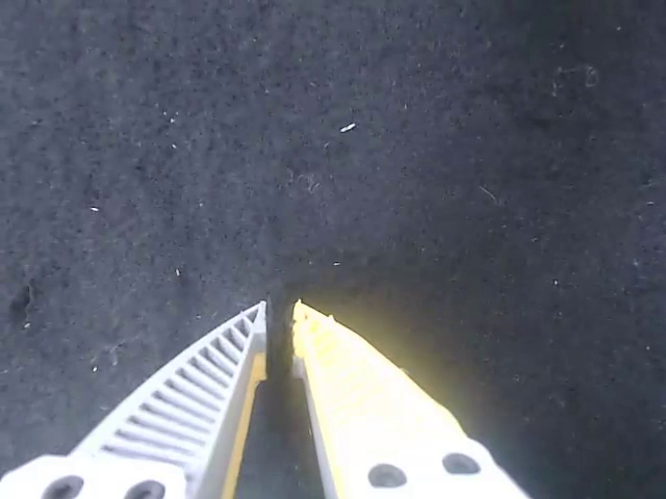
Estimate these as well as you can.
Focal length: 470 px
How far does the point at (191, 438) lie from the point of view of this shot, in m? 0.080 m.
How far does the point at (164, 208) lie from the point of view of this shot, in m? 0.133 m.
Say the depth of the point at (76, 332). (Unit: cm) 13.0 cm.
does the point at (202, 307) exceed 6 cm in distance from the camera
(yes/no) Yes.
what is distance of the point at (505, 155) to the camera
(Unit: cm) 13.3 cm.
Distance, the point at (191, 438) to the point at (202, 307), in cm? 5.4 cm.
